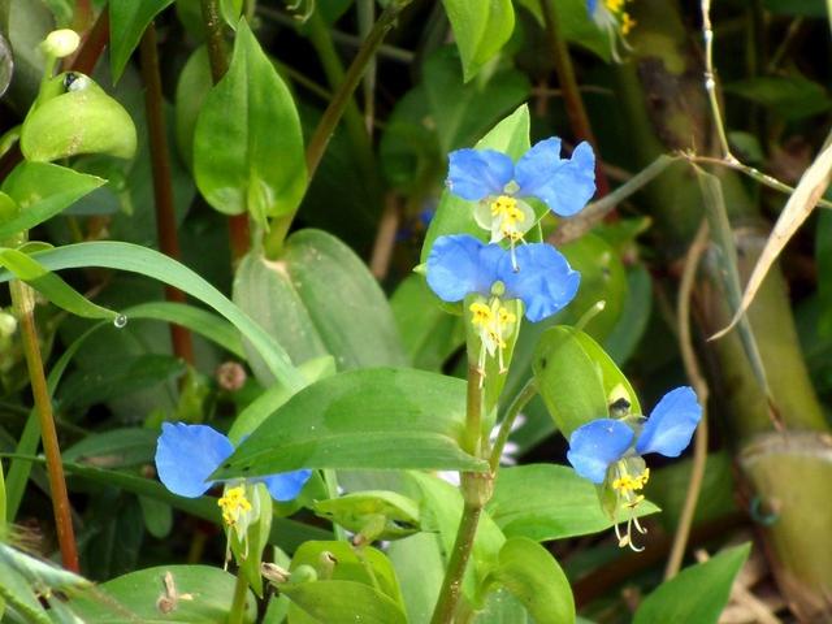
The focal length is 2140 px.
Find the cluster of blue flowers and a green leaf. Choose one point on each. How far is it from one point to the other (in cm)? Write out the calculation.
Cluster of blue flowers: at (511, 224), depth ≈ 43.0 cm
Green leaf: at (360, 425), depth ≈ 42.6 cm
Gap across the image ≈ 5.0 cm
Depth gap = 43.0 - 42.6 = 0.4 cm
Distance = √(gap across the image² + depth gap²) = √(5.0² + 0.4²) = 5.0 cm
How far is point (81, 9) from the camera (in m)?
0.54
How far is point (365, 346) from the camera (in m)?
0.57
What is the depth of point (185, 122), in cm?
58.1
